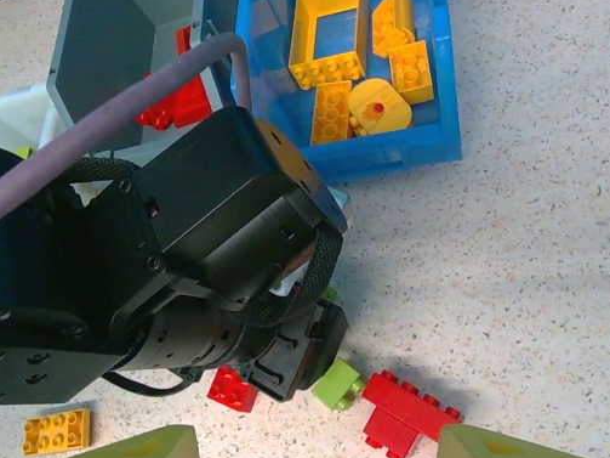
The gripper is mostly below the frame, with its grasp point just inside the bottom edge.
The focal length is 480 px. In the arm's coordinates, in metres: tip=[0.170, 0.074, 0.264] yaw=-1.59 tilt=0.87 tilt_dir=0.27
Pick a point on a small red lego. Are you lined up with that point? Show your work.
Small red lego: pixel (231, 391)
Going straight down, the gripper lands at: (437, 451)
Gap right in the image ≈ -0.147 m
Gap up in the image ≈ 0.044 m
Image right, in the arm's axes = (cos(yaw), sin(yaw)) = (cos(-1.59), sin(-1.59)) = (-0.019, -1.000)
Image up, in the arm's axes = (-sin(yaw), cos(yaw)) = (1.000, -0.019)
Move = gap right × image right + gap up × image up = -0.147 × (-0.019, -1.000) + 0.044 × (1.000, -0.019) = (0.047, 0.146) m
Goal = tip + move = (0.170, 0.074) + (0.047, 0.146) = (0.217, 0.220) m
Distance to move = √(0.047² + 0.146²) = 0.153 m
Lined up (within 0.02 m)? 0.153 ≥ 0.02, so no
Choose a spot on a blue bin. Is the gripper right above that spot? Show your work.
Blue bin: pixel (266, 0)
Going straight down, the gripper lands at: (437, 451)
Gap right in the image ≈ -0.094 m
Gap up in the image ≈ 0.348 m
Image right, in the arm's axes = (cos(yaw), sin(yaw)) = (cos(-1.59), sin(-1.59)) = (-0.019, -1.000)
Image up, in the arm's axes = (-sin(yaw), cos(yaw)) = (1.000, -0.019)
Move = gap right × image right + gap up × image up = -0.094 × (-0.019, -1.000) + 0.348 × (1.000, -0.019) = (0.350, 0.087) m
Goal = tip + move = (0.170, 0.074) + (0.350, 0.087) = (0.520, 0.161) m
Distance to move = √(0.350² + 0.087²) = 0.361 m
Lined up (within 0.02 m)? 0.361 ≥ 0.02, so no
